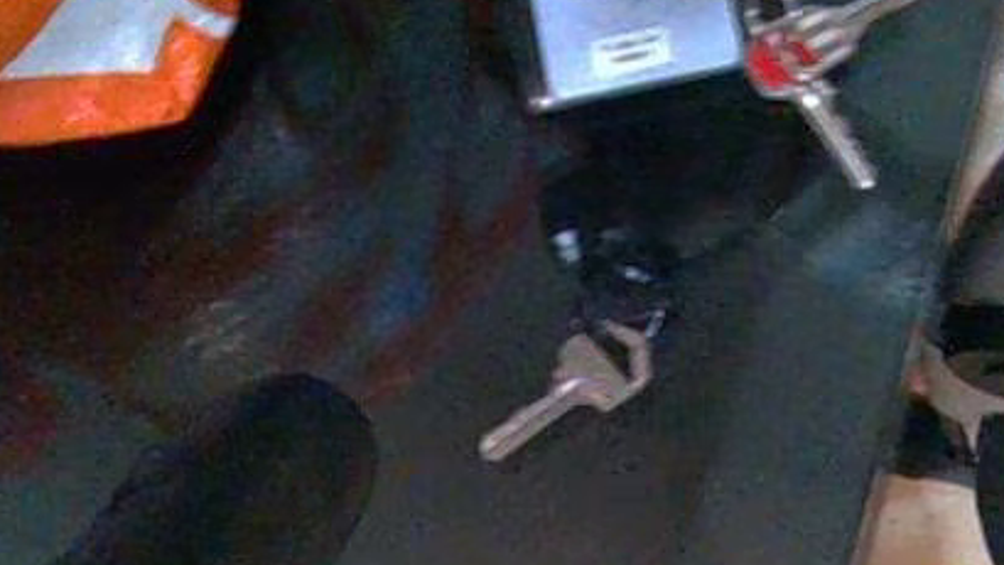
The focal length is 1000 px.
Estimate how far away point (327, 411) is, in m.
0.094
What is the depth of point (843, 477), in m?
0.248
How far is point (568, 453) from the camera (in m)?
0.255
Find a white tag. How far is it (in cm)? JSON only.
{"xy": [641, 50], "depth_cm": 27.1}
